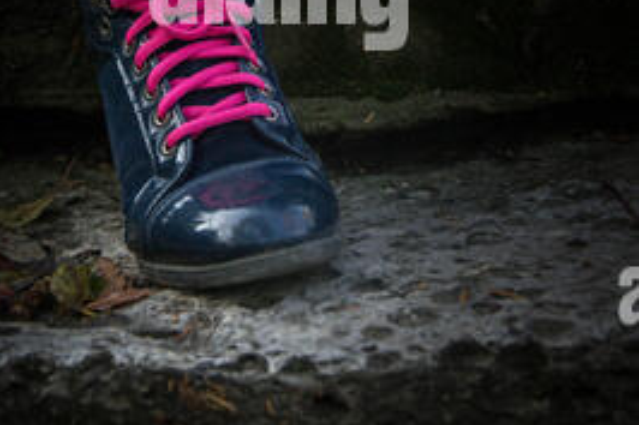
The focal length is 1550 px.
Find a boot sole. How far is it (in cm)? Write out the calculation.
Pixel: (243, 267)
Endpoints: (145, 279), (337, 250)
Apparent size = √((337 − 145)² + (279 − 250)²) = 194 px
True size ≈ 9.2 cm
Distance from the camera = focal length × true size / apparent size = 1550 × 9.2 / 194 = 73.5 cm
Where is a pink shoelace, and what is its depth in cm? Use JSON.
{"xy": [188, 32], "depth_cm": 77.6}
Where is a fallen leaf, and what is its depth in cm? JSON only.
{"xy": [13, 212], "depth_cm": 83.5}
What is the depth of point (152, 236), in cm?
74.8
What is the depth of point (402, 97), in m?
0.909
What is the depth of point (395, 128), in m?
0.896
